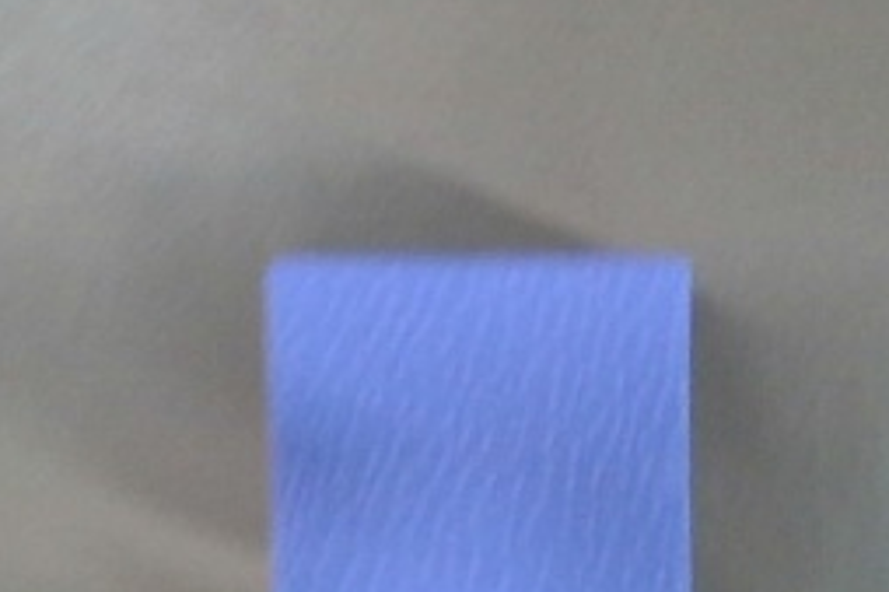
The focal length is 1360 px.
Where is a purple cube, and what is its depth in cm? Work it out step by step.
Location: (481, 467)
Opposite edges: (271, 469), (691, 469)
Apparent span = 691 - 271 = 420 px
Actual span ≈ 6.0 cm
Depth = focal length * actual span / apparent span = 1360 * 6.0 / 420 = 19.4 cm
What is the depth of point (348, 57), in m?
0.252
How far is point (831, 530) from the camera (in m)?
0.252
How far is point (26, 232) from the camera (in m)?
0.255
